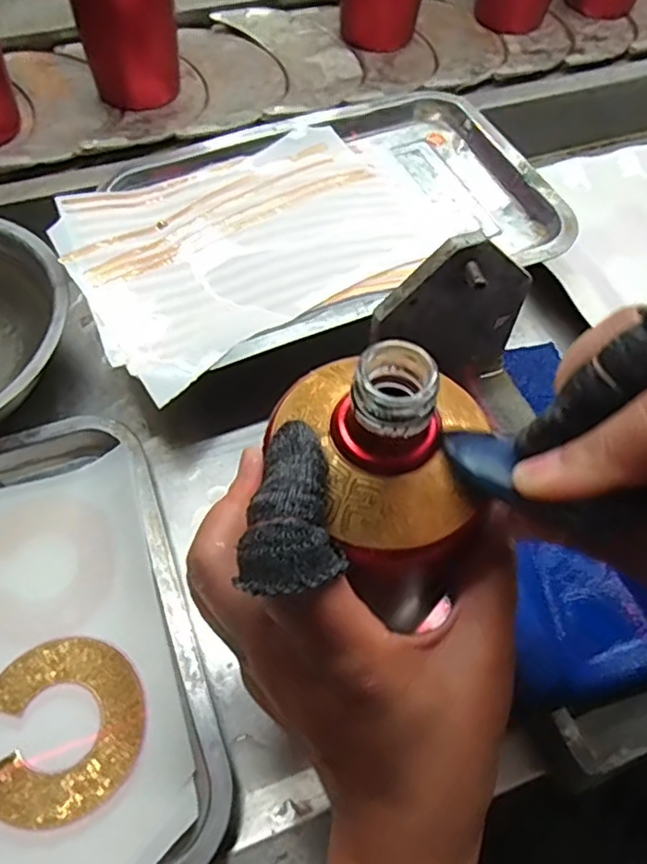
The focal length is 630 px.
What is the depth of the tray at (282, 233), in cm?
45.0
